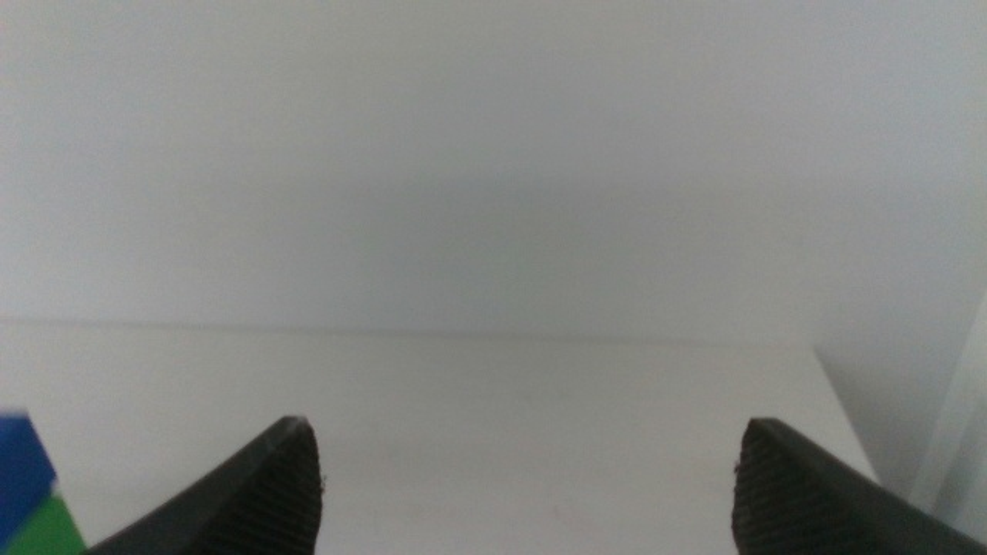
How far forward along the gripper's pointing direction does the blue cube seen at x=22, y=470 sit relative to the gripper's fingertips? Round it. Around 8 in.
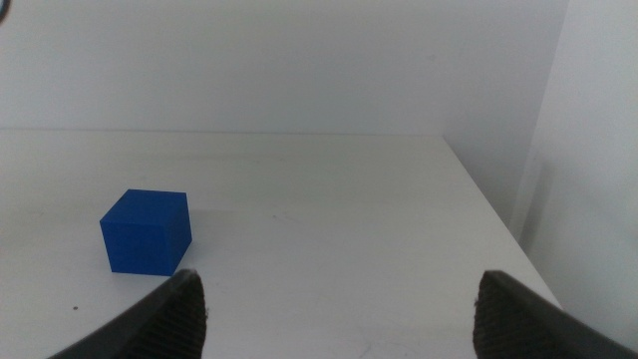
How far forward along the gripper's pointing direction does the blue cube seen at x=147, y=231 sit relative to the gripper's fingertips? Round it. Around 8 in.
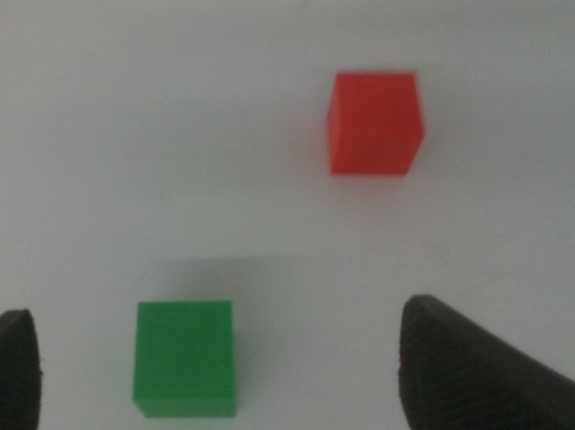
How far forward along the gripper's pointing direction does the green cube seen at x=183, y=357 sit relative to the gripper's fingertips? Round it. Around 6 in.
